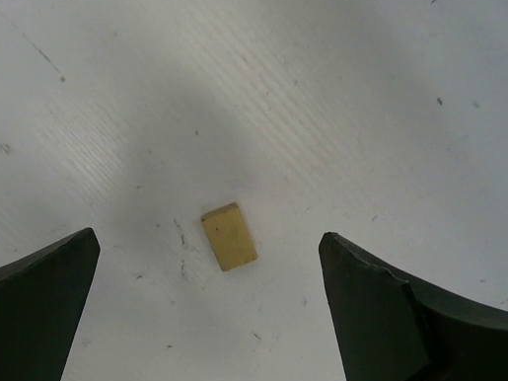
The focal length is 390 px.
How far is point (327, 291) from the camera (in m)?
0.140
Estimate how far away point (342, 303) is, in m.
0.123
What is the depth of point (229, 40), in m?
0.195
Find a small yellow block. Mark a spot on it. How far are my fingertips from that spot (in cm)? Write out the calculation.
Where the fingertips would meet: pixel (207, 239), depth: about 14.9 cm
Small yellow block: pixel (230, 237), depth: about 21.1 cm
Forward = object depth - fingertip depth = 21.1 - 14.9 = 6.2 cm
Right of the fingertips: about 1.0 cm
Down from the fingertips: about 0.6 cm
Straight-line distance = sqrt(forward^2 + right^2 + down^2) = sqrt(6.2^2 + 1.0^2 + 0.6^2) = 6.3 cm
